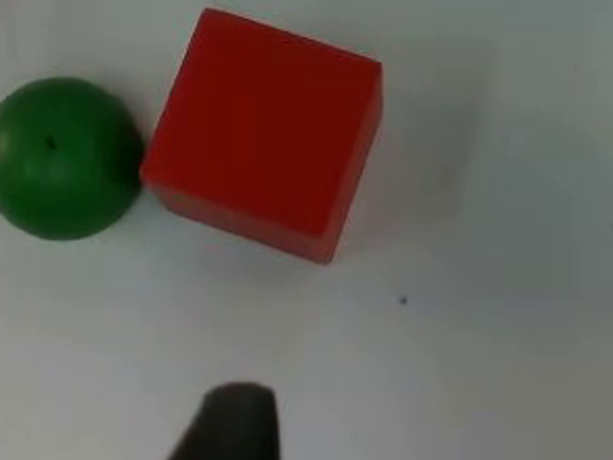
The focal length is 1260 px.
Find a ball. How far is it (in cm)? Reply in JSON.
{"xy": [63, 158], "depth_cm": 32.6}
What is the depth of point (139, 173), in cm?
34.4
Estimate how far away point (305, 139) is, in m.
0.317
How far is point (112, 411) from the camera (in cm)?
34.9
